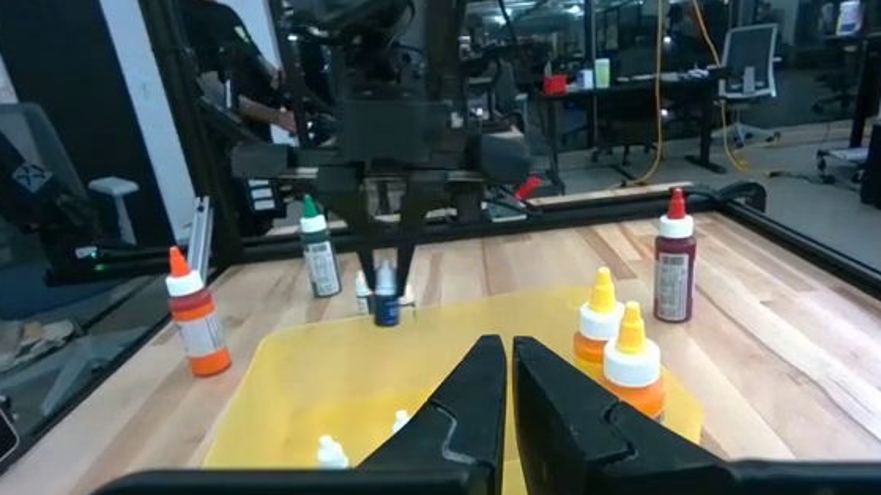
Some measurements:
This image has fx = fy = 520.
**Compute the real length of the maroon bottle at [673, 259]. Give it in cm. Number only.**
12.0

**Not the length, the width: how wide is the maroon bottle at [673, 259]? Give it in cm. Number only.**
3.4

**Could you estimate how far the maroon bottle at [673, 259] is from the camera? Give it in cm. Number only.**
44.8

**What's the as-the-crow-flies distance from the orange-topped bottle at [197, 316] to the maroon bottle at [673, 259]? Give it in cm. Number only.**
42.1

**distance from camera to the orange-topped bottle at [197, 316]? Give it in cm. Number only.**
45.0

